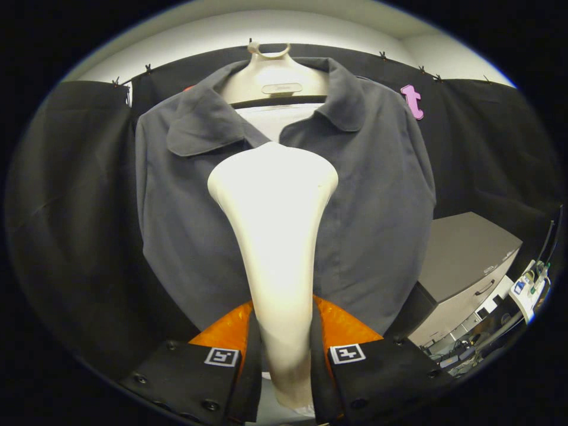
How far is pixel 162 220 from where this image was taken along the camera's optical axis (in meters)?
0.22

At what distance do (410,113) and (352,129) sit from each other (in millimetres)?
140

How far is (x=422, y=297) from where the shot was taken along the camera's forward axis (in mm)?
270

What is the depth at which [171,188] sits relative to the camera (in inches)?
8.13

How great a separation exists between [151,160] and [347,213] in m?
0.28

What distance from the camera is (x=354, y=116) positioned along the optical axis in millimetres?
201

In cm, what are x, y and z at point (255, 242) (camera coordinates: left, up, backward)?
(1.7, -2.0, -11.0)

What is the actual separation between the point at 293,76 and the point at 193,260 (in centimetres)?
31.2

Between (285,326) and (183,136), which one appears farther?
(183,136)

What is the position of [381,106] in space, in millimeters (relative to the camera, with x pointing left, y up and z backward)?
(-146, 183, -212)

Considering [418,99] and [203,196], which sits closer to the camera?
[203,196]

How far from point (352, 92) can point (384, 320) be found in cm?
47.3

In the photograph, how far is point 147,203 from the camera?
0.707 ft

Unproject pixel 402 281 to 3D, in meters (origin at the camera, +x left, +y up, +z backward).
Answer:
(-0.216, -0.144, -0.276)

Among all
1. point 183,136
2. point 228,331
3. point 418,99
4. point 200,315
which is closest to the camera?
point 228,331

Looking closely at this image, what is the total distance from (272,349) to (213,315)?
19.9cm

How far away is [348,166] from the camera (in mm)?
219

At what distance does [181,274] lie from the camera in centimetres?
23.1

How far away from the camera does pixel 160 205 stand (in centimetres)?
21.5

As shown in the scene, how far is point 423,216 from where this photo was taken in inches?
10.04

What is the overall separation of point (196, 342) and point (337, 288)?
0.787ft

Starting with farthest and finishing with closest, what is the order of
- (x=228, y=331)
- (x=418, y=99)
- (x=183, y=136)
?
(x=418, y=99), (x=183, y=136), (x=228, y=331)

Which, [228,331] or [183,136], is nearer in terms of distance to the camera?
[228,331]
